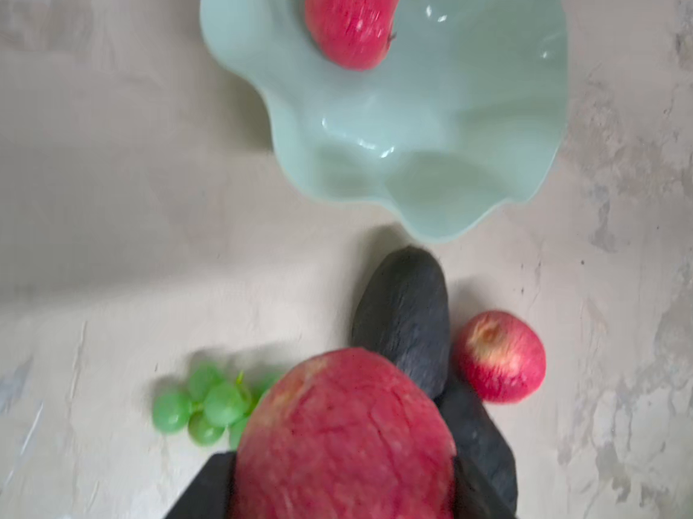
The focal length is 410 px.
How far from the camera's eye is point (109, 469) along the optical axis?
206mm

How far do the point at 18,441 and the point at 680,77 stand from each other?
603 mm

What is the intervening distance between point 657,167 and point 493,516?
433mm

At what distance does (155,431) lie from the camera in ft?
0.705

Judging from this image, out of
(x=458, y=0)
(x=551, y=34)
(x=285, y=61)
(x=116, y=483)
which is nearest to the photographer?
(x=116, y=483)

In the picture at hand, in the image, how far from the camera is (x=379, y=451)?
3.28 inches

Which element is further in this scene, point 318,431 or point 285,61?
point 285,61

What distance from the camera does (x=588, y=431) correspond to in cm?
32.7

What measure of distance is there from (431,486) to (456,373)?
181 millimetres

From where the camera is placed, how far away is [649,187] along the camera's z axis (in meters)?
0.382

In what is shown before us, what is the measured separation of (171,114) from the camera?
229 mm

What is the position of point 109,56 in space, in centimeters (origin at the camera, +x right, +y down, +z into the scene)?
(-13.1, -10.5, 22.0)

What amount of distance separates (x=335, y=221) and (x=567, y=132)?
229 mm

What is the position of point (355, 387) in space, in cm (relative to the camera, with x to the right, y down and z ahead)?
(0.2, 2.6, 9.2)

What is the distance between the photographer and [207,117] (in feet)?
0.777

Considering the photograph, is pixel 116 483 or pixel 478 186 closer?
pixel 116 483

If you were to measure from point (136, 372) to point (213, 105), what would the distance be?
0.481ft

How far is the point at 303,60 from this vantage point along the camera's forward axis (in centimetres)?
25.3

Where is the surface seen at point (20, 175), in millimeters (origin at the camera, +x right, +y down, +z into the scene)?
(-164, -40, 201)

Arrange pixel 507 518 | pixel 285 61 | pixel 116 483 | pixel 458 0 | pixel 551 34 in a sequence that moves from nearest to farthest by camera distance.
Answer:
pixel 507 518 → pixel 116 483 → pixel 285 61 → pixel 551 34 → pixel 458 0

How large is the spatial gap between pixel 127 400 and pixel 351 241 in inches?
5.93

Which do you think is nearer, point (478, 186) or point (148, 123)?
point (148, 123)

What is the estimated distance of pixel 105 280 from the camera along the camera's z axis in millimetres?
211
